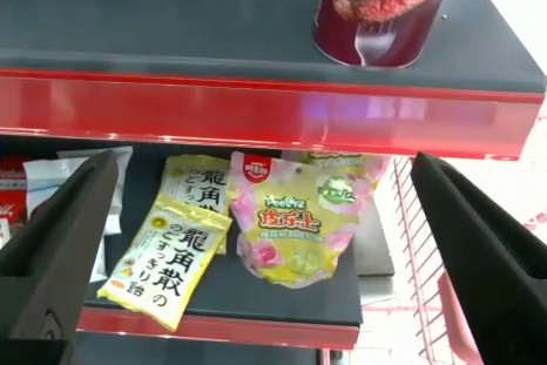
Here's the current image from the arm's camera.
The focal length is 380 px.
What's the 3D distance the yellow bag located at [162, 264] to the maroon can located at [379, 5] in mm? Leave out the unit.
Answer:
471
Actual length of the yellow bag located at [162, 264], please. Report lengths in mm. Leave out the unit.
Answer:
184
